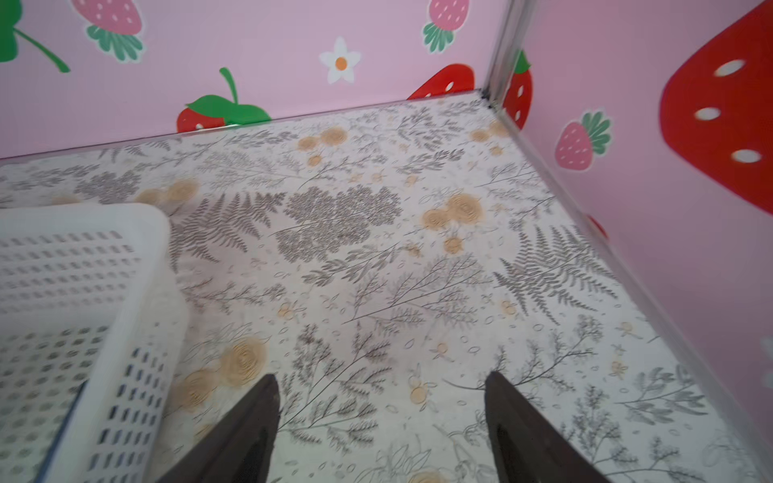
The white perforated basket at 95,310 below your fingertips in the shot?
no
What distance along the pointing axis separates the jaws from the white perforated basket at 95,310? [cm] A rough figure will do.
15 cm
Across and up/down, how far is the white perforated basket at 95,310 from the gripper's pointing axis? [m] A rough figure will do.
left by 0.28 m, then down by 0.09 m
